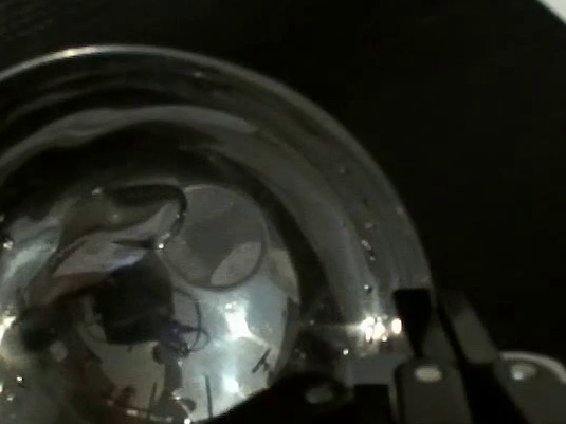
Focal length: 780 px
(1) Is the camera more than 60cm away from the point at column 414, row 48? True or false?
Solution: false
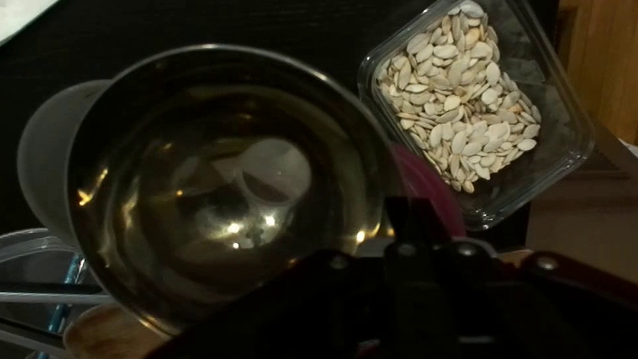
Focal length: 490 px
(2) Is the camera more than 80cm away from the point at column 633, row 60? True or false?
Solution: true
